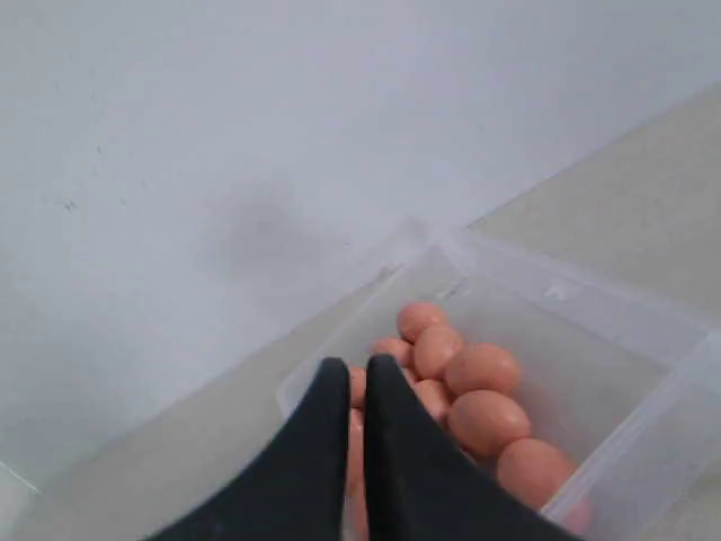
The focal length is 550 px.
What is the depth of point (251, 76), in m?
0.633
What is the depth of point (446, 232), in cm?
65.1
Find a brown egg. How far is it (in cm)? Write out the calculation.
Pixel: (487, 422)
Opposite edges: (469, 392), (503, 447)
Apparent size = √((503 − 469)² + (447 − 392)²) = 65 px
Actual size ≈ 4.2 cm
Depth = focal length × actual size / apparent size = 550 × 4.2 / 65 = 35.5 cm
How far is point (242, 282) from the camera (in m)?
0.770
